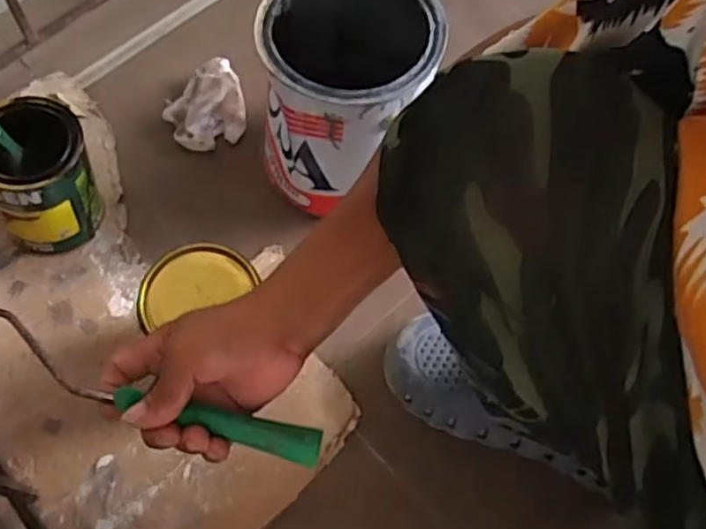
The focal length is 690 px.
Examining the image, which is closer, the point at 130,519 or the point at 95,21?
the point at 130,519

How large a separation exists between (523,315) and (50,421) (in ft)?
1.63

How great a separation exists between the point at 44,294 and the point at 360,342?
32.9 centimetres

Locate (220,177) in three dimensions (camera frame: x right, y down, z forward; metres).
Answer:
(-0.146, -0.096, 0.745)

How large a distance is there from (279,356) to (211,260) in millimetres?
177

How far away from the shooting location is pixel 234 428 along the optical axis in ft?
1.44

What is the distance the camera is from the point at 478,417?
641 mm

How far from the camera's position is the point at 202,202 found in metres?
0.72

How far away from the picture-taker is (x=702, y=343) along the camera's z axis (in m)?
0.27

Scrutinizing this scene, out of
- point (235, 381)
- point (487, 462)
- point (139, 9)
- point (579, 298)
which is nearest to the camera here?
point (579, 298)

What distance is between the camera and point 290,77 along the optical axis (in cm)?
58.3

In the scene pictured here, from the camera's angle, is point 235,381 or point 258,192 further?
point 258,192

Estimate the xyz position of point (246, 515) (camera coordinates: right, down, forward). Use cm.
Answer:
(-9.8, 23.0, 62.5)

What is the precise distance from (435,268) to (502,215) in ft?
0.19

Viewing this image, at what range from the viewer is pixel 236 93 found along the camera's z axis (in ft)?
2.59

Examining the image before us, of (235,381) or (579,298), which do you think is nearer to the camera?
(579,298)

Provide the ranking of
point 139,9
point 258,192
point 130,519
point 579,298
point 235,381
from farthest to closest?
point 139,9, point 258,192, point 130,519, point 235,381, point 579,298

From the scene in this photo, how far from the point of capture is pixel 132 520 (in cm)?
59.7

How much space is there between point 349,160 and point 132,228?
0.25 metres

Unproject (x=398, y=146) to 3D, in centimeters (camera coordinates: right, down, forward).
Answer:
(2.0, -5.4, 31.4)

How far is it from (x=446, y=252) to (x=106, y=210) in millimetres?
514

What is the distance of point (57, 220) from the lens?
660mm

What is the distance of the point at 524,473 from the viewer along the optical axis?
25.50 inches
